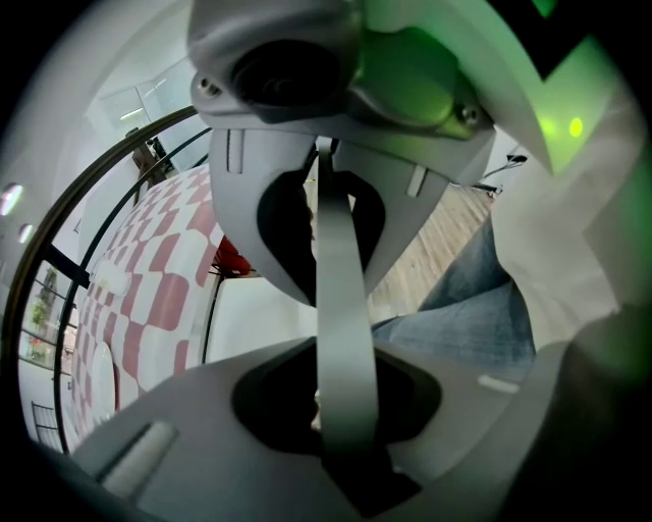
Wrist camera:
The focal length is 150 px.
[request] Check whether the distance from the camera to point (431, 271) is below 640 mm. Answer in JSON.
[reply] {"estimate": false}
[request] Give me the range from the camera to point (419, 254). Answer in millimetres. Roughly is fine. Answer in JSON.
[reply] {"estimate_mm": 1027}
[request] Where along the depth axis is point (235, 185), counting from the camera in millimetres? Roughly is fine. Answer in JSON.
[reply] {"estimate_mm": 61}
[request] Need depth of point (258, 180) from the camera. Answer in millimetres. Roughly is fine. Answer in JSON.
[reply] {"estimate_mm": 60}
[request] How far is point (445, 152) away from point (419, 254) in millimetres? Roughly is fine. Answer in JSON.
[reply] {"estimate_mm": 1147}
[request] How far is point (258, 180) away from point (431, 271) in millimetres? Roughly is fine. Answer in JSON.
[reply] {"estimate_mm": 1161}
